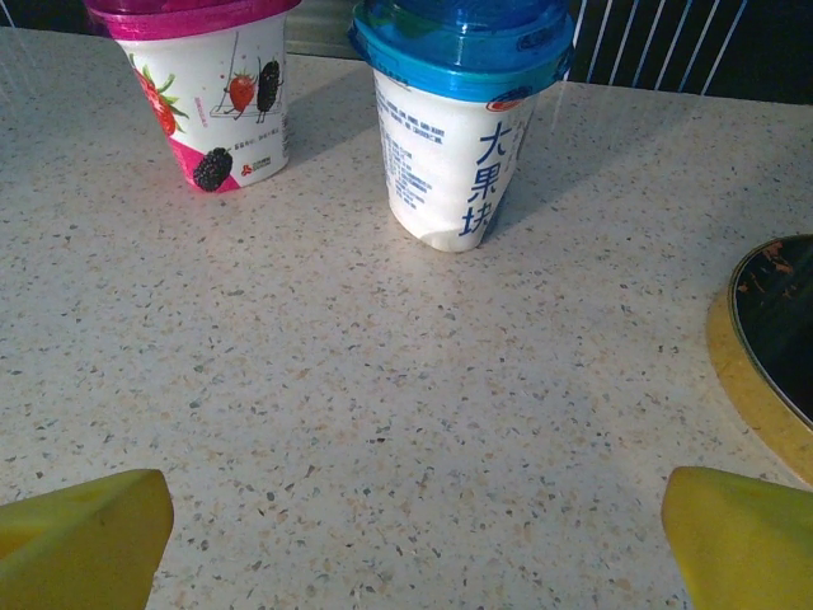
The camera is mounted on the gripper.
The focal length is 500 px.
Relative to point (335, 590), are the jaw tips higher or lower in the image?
Higher

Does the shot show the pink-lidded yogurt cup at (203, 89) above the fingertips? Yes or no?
Yes

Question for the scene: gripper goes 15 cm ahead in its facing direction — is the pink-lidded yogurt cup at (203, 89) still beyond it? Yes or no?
Yes

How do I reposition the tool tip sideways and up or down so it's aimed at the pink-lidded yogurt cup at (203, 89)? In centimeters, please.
10.1 cm to the left, then 6.2 cm up

